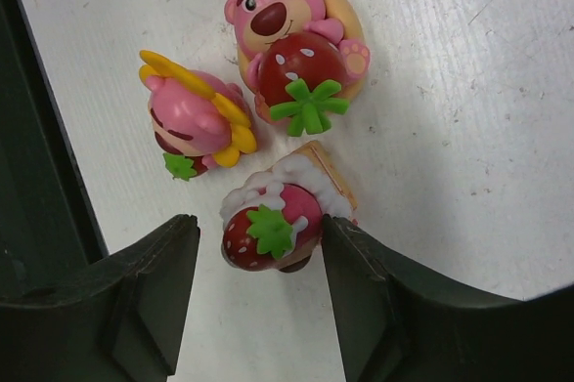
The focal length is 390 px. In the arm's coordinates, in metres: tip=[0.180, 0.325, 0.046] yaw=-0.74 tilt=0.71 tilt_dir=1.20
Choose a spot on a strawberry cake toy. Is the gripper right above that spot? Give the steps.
Strawberry cake toy: pixel (273, 215)
Where the gripper would land: (253, 211)
Gap right in the picture ≈ 0.013 m
Gap up in the picture ≈ 0.006 m
Picture right, in the arm's axes = (cos(yaw), sin(yaw)) = (cos(-0.74), sin(-0.74)) = (0.738, -0.674)
Picture up, in the arm's axes = (-sin(yaw), cos(yaw)) = (0.674, 0.738)
Move = gap right × picture right + gap up × picture up = 0.013 × (0.738, -0.674) + 0.006 × (0.674, 0.738) = (0.014, -0.004) m
New position = tip + move = (0.180, 0.325) + (0.014, -0.004) = (0.194, 0.321) m
Distance to move = √(0.014² + (-0.004)²) = 0.015 m
Lined up (within 0.02 m)? 0.015 < 0.02, so yes
